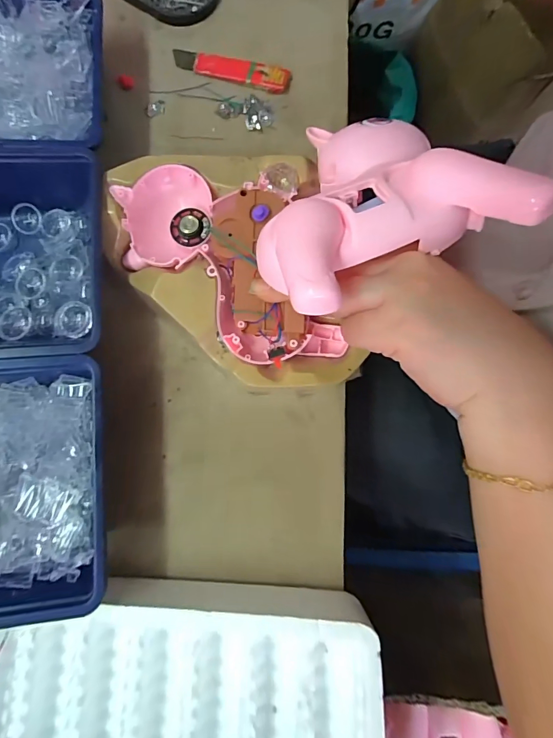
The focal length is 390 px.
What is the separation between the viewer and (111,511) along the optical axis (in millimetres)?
288

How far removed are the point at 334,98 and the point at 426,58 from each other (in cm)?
56.8

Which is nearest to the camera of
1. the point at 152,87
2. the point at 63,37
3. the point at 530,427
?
the point at 530,427

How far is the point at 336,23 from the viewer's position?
0.308m

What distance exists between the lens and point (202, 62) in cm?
29.7

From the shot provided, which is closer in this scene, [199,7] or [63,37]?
[63,37]

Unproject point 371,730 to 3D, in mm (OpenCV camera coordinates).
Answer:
(46, 188, 264)

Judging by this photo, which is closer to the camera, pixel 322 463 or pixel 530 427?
pixel 530 427

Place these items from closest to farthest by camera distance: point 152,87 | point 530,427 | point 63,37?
point 530,427
point 63,37
point 152,87

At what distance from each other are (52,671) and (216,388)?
205 mm

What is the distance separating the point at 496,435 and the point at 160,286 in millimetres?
196

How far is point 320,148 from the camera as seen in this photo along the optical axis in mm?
247

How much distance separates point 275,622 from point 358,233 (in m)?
0.220

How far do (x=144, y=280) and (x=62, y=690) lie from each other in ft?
0.872

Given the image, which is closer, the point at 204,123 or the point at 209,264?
the point at 209,264

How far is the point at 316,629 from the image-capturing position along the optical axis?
257 mm

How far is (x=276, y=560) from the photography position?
0.296 m

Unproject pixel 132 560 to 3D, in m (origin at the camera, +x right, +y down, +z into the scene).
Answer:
(-0.103, 0.125, 0.288)

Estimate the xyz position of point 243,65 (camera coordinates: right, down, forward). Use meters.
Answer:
(-0.030, -0.268, 0.300)

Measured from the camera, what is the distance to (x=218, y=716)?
0.281m

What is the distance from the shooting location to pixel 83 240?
0.887 feet

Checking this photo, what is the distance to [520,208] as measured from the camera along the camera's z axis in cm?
18.1

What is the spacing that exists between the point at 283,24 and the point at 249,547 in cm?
42.5
